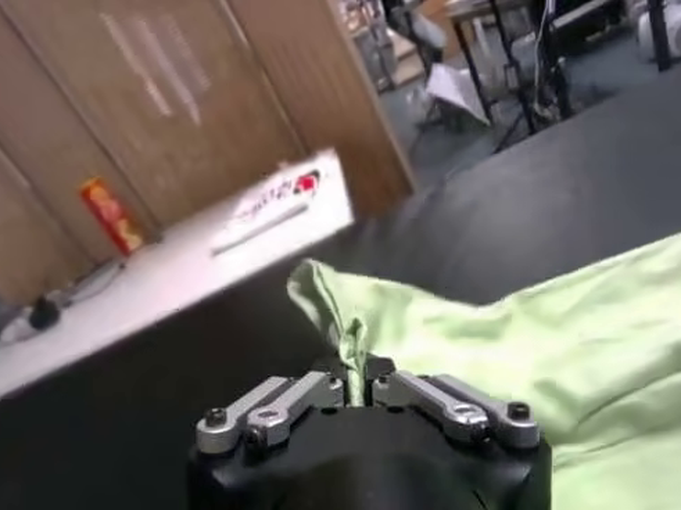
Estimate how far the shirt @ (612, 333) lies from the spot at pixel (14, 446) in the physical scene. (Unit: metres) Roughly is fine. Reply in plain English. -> The distance is about 0.65 m.
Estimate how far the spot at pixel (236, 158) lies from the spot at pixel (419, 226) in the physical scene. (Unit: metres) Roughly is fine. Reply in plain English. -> The distance is about 0.94 m.
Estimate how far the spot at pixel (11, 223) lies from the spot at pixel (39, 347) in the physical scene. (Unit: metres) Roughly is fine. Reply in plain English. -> The distance is about 0.63 m.
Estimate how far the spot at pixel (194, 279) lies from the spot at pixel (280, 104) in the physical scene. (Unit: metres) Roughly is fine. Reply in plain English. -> The distance is about 0.73 m.
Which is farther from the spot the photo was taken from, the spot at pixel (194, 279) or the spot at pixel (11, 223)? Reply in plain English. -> The farther one is the spot at pixel (11, 223).
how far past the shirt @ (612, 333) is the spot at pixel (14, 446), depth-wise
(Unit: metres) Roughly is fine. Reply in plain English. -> The spot at pixel (14, 446) sits 0.27 m further back.
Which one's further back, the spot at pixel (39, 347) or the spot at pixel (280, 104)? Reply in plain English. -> The spot at pixel (280, 104) is further.
